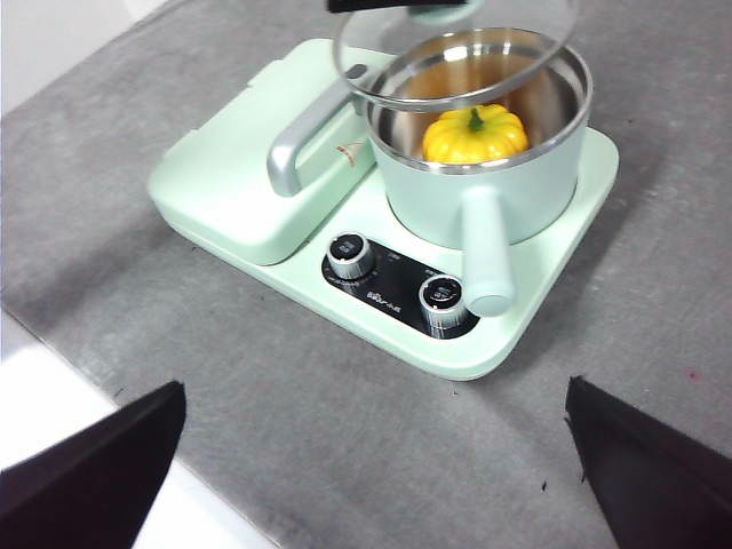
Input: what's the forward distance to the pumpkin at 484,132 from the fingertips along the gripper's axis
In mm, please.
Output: Roughly 295 millimetres ahead of the tips.
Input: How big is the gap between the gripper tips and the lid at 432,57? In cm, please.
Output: 33.8 centimetres from the fingertips.
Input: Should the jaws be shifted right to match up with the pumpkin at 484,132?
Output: Yep.
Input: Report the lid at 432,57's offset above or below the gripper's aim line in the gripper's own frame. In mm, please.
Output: The gripper should go 82 millimetres up.
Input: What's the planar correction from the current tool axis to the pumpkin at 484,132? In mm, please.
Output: Move 82 millimetres right and 30 millimetres up.
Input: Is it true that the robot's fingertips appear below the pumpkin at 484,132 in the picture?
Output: Yep.
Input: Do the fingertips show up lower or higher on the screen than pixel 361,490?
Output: The fingertips are higher in the image.
